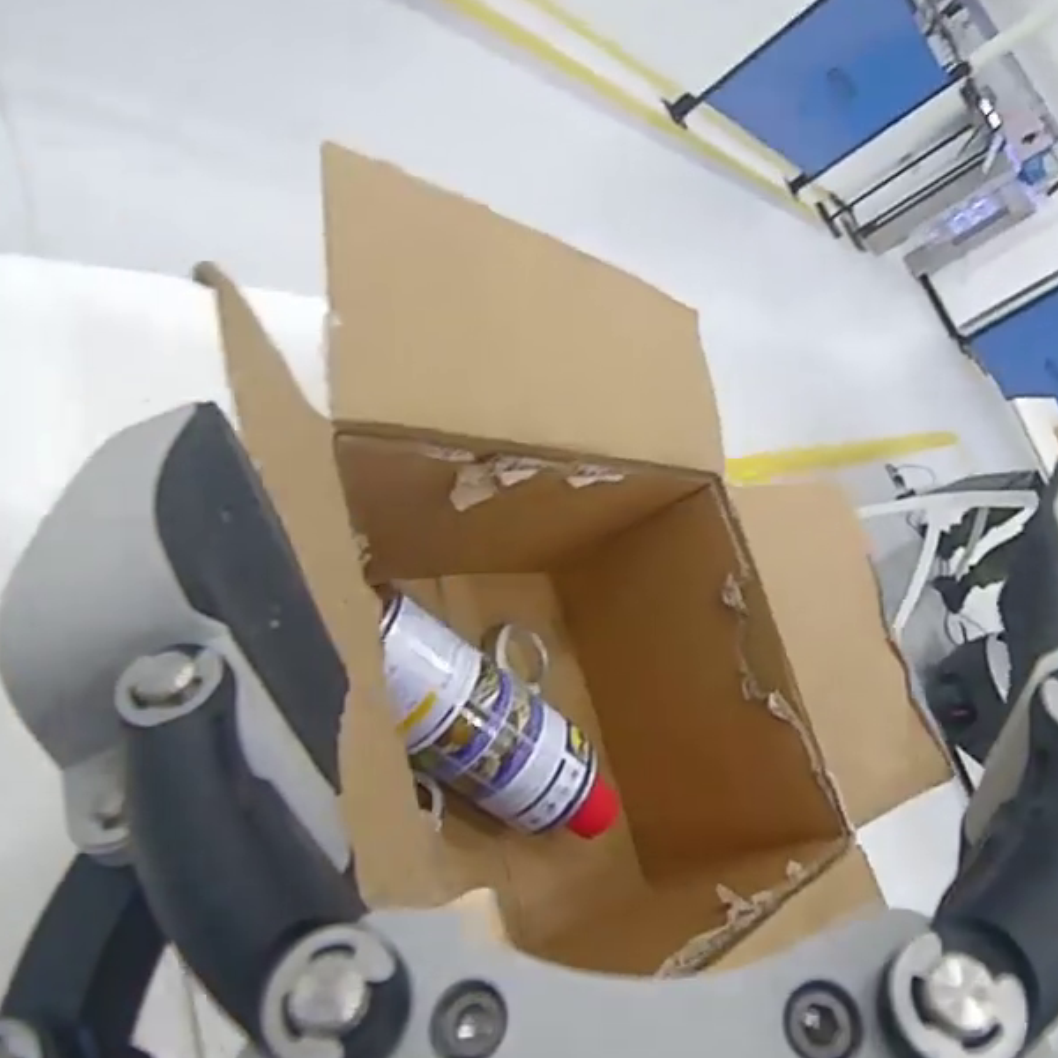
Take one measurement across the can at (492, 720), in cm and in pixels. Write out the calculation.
Actual size ≈ 6.5 cm
Edges: (447, 786), (521, 678)
Apparent size = √((521 - 447)² + (786 - 678)²) = 131 px
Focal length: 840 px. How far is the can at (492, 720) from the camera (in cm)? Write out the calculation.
Distance = focal length · actual size / apparent size = 840 · 6.5 / 131 = 41.7 cm
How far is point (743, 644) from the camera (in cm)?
52.4
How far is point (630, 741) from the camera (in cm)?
56.1
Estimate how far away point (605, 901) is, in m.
0.512
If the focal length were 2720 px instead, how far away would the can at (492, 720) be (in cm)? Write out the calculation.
Distance = focal length · actual size / apparent size = 2720 · 6.5 / 131 = 135.0 cm
